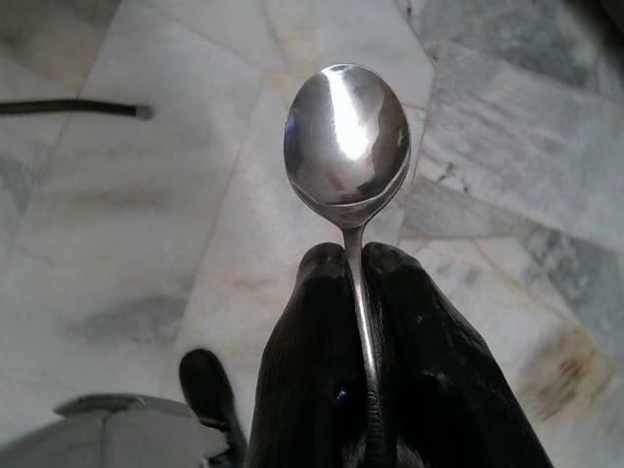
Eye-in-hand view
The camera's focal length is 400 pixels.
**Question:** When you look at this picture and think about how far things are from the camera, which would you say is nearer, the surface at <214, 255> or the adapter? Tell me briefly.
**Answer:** This photo doesn't show any adapter.

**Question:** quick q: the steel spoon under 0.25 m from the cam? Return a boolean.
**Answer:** true

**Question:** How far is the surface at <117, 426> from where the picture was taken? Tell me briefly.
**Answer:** From the viewpoint of this photo, the surface at <117, 426> is 0.298 m away.

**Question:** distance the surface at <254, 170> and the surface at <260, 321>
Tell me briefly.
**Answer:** distance from the surface at <254, 170> to the surface at <260, 321> is roughly 0.272 m

